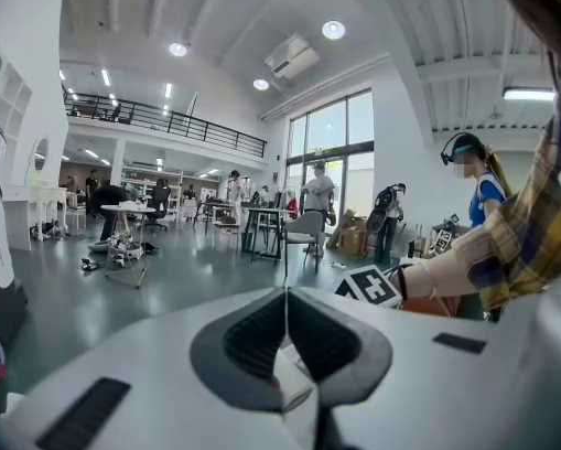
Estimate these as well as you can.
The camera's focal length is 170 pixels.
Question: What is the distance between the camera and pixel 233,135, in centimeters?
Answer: Approx. 534.4 centimeters

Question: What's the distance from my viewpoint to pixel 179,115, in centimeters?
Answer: Approx. 410.9 centimeters

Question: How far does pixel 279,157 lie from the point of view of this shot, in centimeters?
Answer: Approx. 567.7 centimeters

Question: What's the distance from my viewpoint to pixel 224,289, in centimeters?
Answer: Approx. 145.4 centimeters

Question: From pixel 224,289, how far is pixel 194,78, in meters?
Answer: Approx. 6.533 meters

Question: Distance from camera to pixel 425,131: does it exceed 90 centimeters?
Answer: Yes

